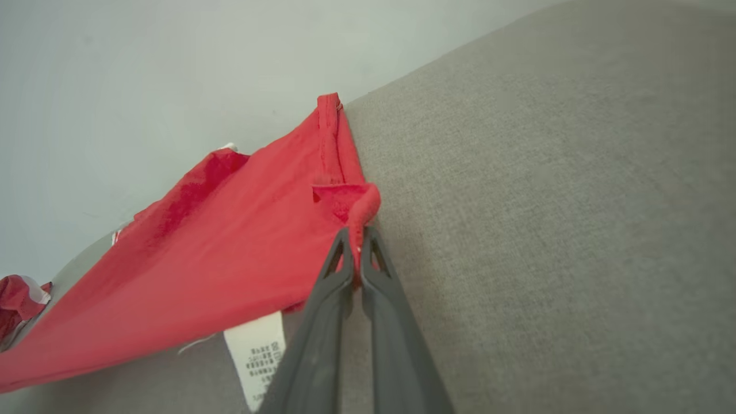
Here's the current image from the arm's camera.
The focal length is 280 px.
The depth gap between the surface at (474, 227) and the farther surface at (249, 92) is 345 millimetres.
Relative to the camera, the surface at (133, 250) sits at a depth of 293 millimetres.
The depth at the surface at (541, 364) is 112 millimetres.
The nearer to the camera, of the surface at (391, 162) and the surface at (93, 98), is the surface at (391, 162).
